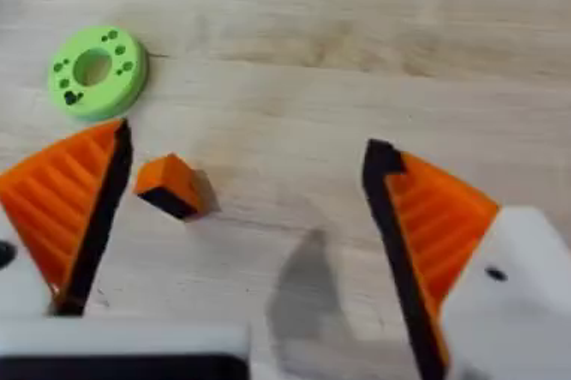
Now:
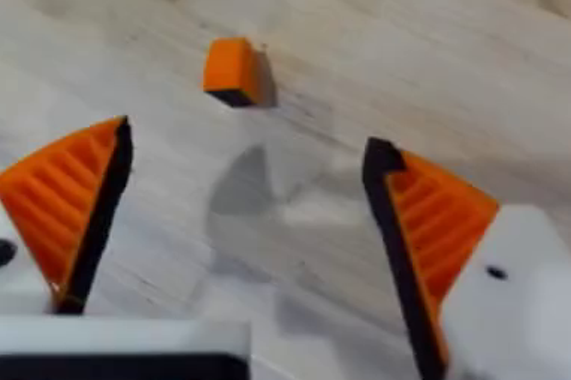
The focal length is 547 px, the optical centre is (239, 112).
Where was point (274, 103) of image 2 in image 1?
[216, 209]
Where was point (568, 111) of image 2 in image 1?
[459, 148]
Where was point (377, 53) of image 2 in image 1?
[291, 144]
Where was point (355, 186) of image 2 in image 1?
[300, 261]
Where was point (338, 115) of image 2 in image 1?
[272, 203]
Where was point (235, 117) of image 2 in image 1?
[184, 229]
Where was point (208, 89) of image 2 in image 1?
[139, 191]
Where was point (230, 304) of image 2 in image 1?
out of view
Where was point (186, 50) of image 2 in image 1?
hidden
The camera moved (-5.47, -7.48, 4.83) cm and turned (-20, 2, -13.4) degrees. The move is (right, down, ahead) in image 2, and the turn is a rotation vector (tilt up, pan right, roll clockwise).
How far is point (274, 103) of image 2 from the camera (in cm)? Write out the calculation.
Same point in image 1: (216, 209)
Lens distortion: small
Corrected for the turn = (216, 209) rotated by (20, -2, 13.4) degrees = (197, 7)
Parallax in y = 7 − 103 = -96 px
Pixels from centre = 7 − 112 = -105 px
Depth = (focal length × move down − pixels from centre × move ahead) ÷ parallax = (547 × (-7.48) − (-105) × 4.83) ÷ (-96) = (-4091.56 − (-507.15)) ÷ (-96) = -3584.41 ÷ (-96) = 37.3 cm
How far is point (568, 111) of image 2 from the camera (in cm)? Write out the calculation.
Same point in image 1: (459, 148)
Lens distortion: small
Corrected for the turn = (459, 148) rotated by (20, -2, 13.4) degrees = (450, 5)
Parallax in x = 450 − 568 = -118 px
Pixels from centre = 450 − 239 = 211 px
Depth = (focal length × move right − pixels from centre × move ahead) ÷ parallax = (547 × (-5.47) − 211 × 4.83) ÷ (-118) = (-2992.09 − 1019.13) ÷ (-118) = -4011.22 ÷ (-118) = 34.0 cm
